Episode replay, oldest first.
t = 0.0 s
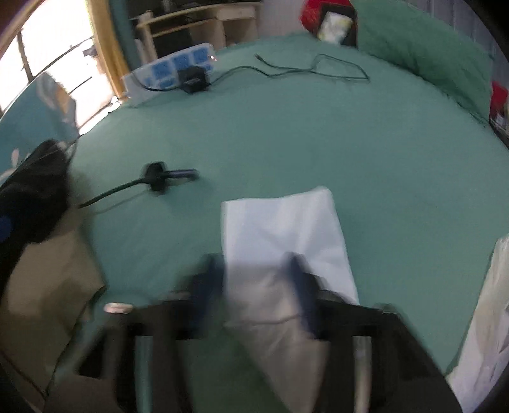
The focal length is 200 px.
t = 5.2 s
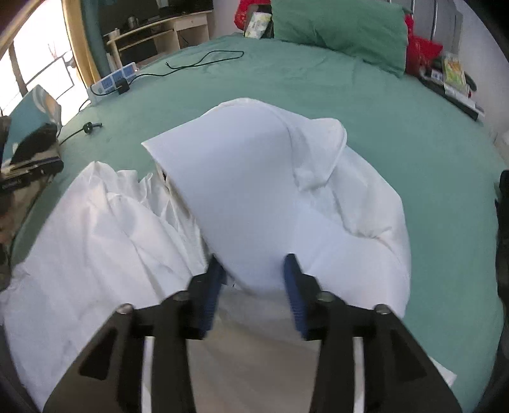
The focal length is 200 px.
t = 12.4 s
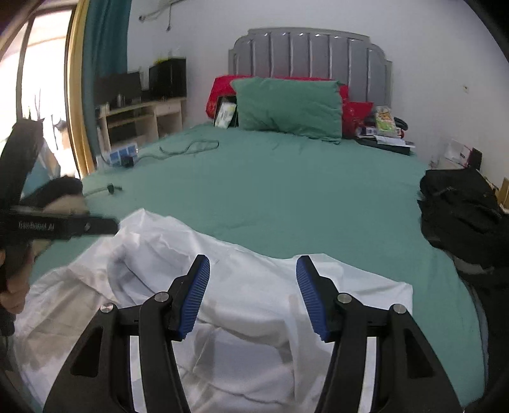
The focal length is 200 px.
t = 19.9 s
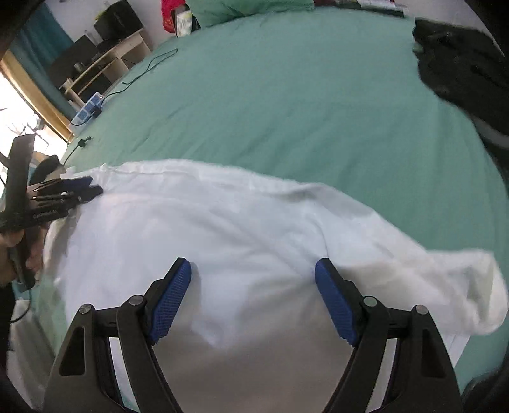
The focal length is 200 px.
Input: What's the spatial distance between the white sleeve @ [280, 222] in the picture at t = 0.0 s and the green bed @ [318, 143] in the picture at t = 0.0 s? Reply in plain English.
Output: distance from the white sleeve @ [280, 222] in the picture at t = 0.0 s to the green bed @ [318, 143] in the picture at t = 0.0 s is roughly 4.0 in
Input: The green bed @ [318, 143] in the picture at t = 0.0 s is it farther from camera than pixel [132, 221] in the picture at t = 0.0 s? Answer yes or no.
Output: yes
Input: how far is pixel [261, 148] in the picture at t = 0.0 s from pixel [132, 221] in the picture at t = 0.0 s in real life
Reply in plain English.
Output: The actual distance between pixel [132, 221] in the picture at t = 0.0 s and pixel [261, 148] in the picture at t = 0.0 s is close to 5.3 in.
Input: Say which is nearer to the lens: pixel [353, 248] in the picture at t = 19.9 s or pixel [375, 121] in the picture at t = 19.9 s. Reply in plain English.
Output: Depth-wise, of pixel [353, 248] in the picture at t = 19.9 s and pixel [375, 121] in the picture at t = 19.9 s, the nearer is pixel [353, 248] in the picture at t = 19.9 s.
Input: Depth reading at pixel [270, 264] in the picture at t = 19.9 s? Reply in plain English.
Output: Along the camera's viewing axis, pixel [270, 264] in the picture at t = 19.9 s is 4.8 in out.
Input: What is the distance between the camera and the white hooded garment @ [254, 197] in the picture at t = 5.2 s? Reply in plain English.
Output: From where the picture was taken, the white hooded garment @ [254, 197] in the picture at t = 5.2 s is about 5.4 in away.
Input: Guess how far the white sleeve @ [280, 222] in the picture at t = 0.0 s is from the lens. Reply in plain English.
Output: By my estimate, the white sleeve @ [280, 222] in the picture at t = 0.0 s is 5.3 in from the camera.
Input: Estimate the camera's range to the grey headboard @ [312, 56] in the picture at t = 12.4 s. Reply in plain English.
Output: The picture puts the grey headboard @ [312, 56] in the picture at t = 12.4 s at a depth of 47.8 in.
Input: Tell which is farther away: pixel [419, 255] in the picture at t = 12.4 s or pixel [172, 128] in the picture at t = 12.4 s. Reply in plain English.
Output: Of pixel [419, 255] in the picture at t = 12.4 s and pixel [172, 128] in the picture at t = 12.4 s, the more distant from the viewpoint is pixel [172, 128] in the picture at t = 12.4 s.
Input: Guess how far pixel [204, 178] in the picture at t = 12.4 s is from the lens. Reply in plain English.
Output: The camera sees pixel [204, 178] in the picture at t = 12.4 s at a depth of 20.2 in.
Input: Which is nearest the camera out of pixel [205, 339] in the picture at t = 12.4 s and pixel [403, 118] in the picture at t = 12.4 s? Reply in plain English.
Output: Between pixel [205, 339] in the picture at t = 12.4 s and pixel [403, 118] in the picture at t = 12.4 s, the one closer to the camera is pixel [205, 339] in the picture at t = 12.4 s.
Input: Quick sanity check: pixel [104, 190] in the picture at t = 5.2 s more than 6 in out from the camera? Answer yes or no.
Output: yes
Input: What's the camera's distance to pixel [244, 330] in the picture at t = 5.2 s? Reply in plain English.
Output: The camera is separated from pixel [244, 330] in the picture at t = 5.2 s by 4.9 in.
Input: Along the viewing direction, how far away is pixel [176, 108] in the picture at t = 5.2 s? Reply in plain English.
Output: By my estimate, pixel [176, 108] in the picture at t = 5.2 s is 12.9 in from the camera.
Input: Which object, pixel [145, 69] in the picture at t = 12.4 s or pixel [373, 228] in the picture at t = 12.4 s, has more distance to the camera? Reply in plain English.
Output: Ranking pixel [145, 69] in the picture at t = 12.4 s and pixel [373, 228] in the picture at t = 12.4 s by depth, the farther comes out as pixel [145, 69] in the picture at t = 12.4 s.
